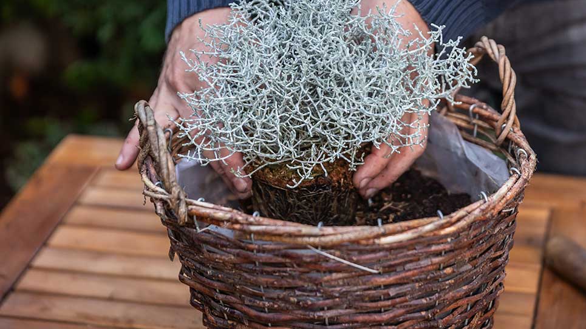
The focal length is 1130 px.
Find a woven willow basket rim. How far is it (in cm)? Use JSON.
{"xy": [362, 235], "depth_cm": 92.4}
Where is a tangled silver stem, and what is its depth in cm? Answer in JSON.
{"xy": [313, 74], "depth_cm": 99.9}
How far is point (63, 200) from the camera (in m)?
1.437
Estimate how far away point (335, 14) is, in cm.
102.2
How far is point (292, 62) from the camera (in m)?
1.017
